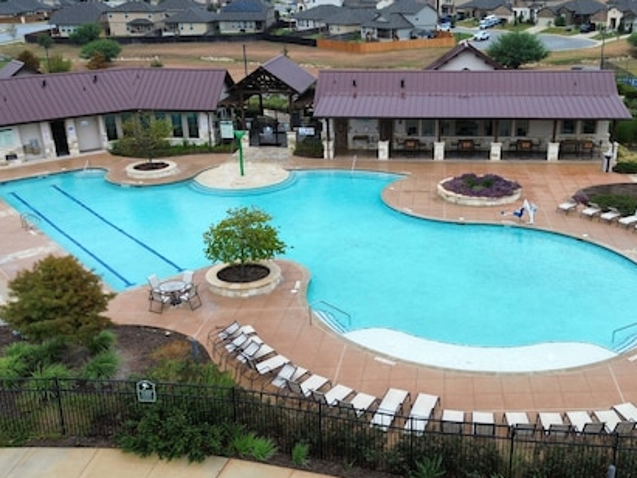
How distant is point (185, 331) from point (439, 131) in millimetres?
21412

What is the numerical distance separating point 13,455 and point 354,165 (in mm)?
24215

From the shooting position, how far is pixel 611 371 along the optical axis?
1662cm

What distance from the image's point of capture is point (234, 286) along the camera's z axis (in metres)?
21.7

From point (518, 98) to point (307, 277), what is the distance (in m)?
18.3

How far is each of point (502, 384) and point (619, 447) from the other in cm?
435

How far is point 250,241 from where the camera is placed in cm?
2170

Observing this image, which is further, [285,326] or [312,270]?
[312,270]

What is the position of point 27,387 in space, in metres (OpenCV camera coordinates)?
(-6.50, 3.33, 16.22)

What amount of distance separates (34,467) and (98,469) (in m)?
1.25

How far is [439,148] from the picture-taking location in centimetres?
3574

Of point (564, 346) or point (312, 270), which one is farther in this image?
point (312, 270)

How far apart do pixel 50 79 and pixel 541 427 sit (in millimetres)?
33503

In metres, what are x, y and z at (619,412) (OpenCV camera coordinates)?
(6.51, 3.75, 14.54)

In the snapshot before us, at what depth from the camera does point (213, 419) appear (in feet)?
47.2

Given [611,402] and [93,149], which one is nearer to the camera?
[611,402]

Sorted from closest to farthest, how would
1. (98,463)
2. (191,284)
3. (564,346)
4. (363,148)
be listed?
(98,463)
(564,346)
(191,284)
(363,148)

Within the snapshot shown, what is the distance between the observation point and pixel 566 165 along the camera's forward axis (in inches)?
1356

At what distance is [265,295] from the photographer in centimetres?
2172

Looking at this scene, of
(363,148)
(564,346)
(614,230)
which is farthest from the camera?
(363,148)

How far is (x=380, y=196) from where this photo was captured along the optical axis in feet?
103

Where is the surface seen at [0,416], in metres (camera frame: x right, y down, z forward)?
(-6.66, 3.75, 15.29)

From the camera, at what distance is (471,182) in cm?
3029
